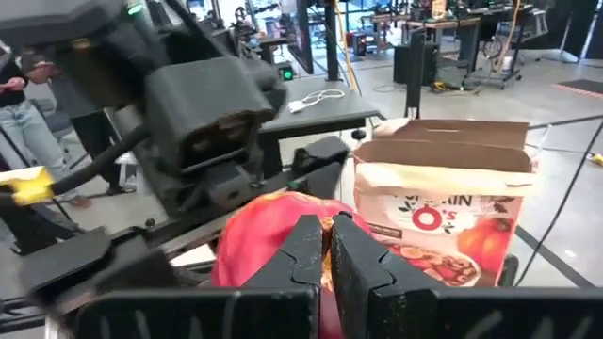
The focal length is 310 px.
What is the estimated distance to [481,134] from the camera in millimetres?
392

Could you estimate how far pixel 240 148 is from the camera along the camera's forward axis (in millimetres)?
171

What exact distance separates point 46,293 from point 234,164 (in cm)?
9.8

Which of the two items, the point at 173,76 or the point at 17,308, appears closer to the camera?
the point at 173,76

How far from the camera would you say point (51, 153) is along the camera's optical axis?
254.2cm

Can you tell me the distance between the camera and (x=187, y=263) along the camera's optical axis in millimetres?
680

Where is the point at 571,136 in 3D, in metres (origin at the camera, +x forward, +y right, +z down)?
(2.856, 2.580, -0.340)

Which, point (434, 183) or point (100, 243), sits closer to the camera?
point (100, 243)

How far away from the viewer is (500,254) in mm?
405

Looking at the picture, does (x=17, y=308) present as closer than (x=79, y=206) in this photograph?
Yes

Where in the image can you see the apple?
[268,247]

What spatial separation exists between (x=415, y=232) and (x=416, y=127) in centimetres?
14.8

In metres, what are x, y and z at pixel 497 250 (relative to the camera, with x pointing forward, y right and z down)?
(0.403, 0.264, 0.106)

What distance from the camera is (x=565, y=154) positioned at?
8.526 ft

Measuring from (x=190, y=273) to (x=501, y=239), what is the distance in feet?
1.72

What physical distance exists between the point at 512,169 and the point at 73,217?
299.5cm

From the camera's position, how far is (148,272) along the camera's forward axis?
134 millimetres

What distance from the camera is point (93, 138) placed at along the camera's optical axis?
2.49m
